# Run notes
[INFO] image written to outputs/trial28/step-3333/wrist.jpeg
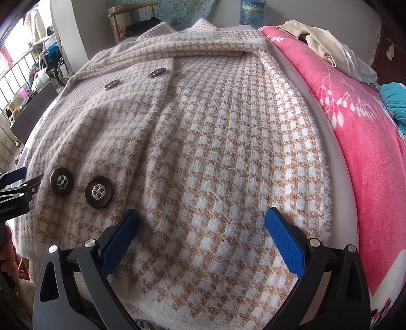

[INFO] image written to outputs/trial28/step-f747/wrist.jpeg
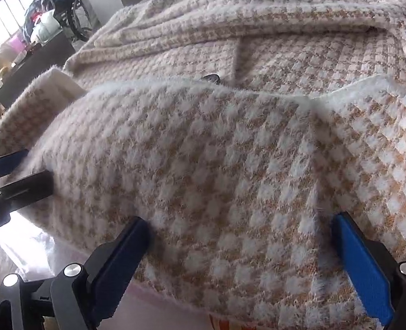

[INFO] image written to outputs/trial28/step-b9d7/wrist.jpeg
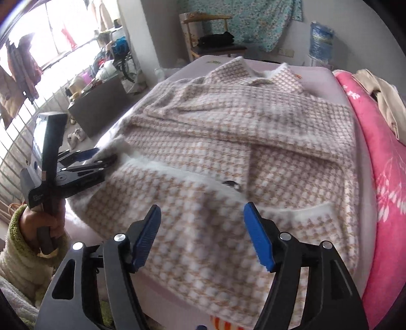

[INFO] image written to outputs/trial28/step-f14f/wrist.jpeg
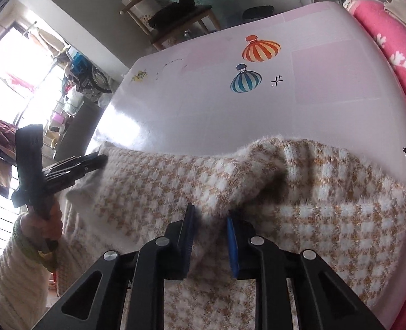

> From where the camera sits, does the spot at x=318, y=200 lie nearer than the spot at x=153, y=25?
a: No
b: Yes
b
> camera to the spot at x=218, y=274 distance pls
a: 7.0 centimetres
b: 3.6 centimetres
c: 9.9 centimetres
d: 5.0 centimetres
c
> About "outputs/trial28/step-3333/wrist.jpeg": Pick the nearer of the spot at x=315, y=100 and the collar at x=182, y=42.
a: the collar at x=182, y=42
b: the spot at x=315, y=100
b
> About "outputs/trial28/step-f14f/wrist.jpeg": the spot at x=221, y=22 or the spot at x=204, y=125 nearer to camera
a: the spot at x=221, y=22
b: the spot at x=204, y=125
b
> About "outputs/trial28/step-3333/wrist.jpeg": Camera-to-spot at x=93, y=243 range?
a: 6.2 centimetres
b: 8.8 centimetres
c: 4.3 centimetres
a
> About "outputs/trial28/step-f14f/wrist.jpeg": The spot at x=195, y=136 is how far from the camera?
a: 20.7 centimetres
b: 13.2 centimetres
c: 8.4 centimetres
a
